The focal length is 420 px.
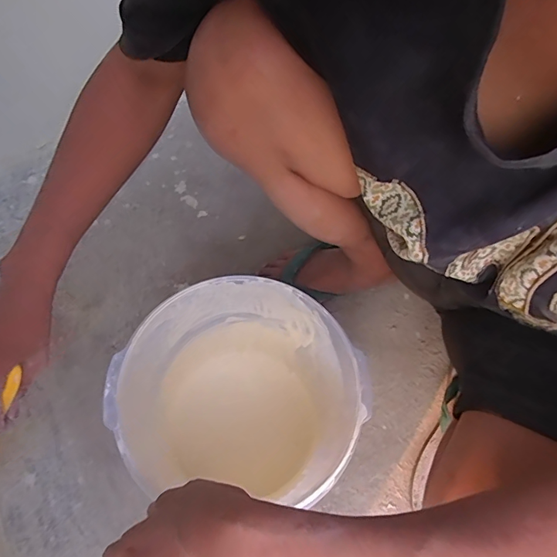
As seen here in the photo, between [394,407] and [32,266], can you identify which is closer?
[32,266]

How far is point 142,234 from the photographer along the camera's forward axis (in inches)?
26.40

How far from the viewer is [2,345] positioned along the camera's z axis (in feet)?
1.167

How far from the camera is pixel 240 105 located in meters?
0.255

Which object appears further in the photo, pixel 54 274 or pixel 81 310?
pixel 81 310

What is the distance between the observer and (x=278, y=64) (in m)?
0.243

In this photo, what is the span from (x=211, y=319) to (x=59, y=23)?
542 mm

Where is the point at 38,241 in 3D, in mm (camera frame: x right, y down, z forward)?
(-205, -32, 361)

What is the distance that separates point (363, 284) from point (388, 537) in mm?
433

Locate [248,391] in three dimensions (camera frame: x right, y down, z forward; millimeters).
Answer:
(-38, 146, 547)

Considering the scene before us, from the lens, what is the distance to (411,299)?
0.636 meters

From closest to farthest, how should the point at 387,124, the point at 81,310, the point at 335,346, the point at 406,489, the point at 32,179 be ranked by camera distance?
the point at 387,124, the point at 335,346, the point at 406,489, the point at 81,310, the point at 32,179

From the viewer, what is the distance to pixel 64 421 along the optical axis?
0.528m

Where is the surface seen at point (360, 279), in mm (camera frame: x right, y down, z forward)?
(111, 1, 572)

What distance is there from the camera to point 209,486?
0.713 ft

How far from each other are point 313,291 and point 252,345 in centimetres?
11.2

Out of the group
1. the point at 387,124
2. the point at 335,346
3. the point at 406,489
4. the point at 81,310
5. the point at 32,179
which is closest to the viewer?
the point at 387,124

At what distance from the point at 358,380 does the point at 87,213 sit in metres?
0.285

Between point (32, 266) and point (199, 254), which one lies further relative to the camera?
point (199, 254)

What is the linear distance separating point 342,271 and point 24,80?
0.563 meters

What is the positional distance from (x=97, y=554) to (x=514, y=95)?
565 millimetres

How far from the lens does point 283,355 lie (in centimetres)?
55.0

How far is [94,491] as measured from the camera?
0.493 meters
